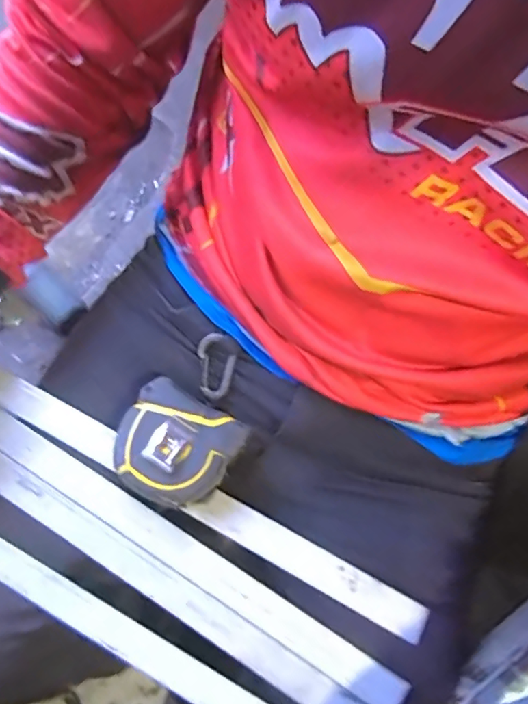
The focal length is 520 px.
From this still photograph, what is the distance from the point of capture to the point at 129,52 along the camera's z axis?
31.7 centimetres

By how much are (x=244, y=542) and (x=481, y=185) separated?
0.27 metres

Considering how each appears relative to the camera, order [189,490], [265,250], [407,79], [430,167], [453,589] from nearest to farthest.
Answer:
[407,79], [430,167], [265,250], [189,490], [453,589]

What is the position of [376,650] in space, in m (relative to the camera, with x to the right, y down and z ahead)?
(0.073, 0.199, 0.348)

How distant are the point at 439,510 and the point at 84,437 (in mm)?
264

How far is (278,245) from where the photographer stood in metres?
0.30

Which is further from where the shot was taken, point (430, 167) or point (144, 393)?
point (144, 393)

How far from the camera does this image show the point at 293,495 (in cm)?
37.7

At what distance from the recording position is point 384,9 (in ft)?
0.69

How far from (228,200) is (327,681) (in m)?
0.32

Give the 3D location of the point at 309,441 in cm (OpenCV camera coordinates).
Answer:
(2.9, 6.2, 36.1)

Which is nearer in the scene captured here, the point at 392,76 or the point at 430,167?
the point at 392,76

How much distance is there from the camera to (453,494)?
38.7 cm

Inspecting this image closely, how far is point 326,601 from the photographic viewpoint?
1.182 ft

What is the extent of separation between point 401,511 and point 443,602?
0.212 feet

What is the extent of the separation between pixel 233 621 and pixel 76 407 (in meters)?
0.19

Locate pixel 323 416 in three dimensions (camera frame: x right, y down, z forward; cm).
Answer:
(3.9, 4.5, 36.2)

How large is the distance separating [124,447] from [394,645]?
8.81 inches

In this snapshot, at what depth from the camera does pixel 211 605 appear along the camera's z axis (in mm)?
350

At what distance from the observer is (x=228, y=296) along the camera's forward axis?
14.00 inches

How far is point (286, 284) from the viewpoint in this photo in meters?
0.30

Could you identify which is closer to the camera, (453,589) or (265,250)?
(265,250)

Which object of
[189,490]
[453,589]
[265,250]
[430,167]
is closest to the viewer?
[430,167]
